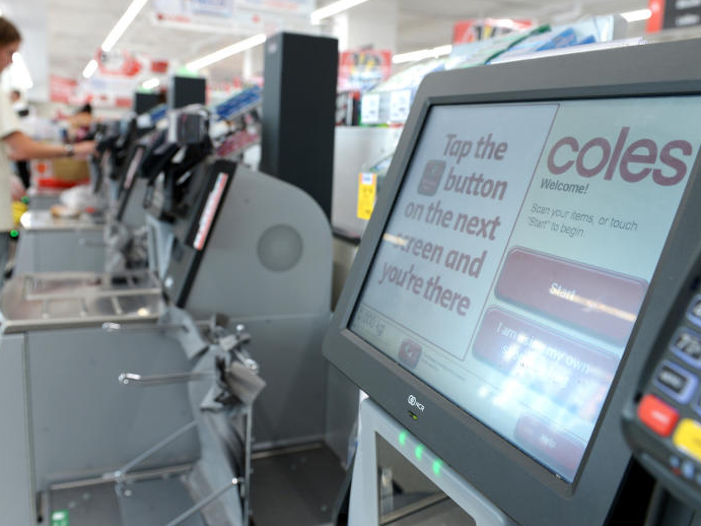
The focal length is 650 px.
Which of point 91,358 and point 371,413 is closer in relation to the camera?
point 371,413

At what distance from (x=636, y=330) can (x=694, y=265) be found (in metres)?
0.09

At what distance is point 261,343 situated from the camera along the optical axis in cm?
178

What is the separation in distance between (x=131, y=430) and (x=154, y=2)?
6.80 meters

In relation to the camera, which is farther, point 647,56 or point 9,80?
point 9,80

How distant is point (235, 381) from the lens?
4.19 ft

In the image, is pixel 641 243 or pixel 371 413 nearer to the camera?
pixel 641 243

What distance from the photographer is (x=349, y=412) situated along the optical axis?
1816 mm

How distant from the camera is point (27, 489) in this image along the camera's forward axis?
65.9 inches

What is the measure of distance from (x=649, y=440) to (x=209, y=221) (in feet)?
3.69

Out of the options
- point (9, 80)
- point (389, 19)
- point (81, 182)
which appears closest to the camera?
point (81, 182)

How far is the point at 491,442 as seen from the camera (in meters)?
0.51

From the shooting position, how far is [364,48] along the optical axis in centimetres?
917

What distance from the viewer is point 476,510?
55cm

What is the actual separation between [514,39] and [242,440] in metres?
0.94

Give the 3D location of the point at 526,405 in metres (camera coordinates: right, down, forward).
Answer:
(0.14, 0.11, 0.51)

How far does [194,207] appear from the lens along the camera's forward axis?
142 cm

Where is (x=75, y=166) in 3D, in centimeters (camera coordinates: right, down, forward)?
(-240, -85, 573)

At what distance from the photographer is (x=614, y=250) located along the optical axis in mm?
484

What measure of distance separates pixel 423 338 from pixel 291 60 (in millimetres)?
1489

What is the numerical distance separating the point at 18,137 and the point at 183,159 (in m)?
1.72

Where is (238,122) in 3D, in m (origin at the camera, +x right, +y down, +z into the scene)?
(-0.35, -0.44, 2.06)

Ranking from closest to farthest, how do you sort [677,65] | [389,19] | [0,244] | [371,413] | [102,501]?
[677,65] → [371,413] → [102,501] → [0,244] → [389,19]
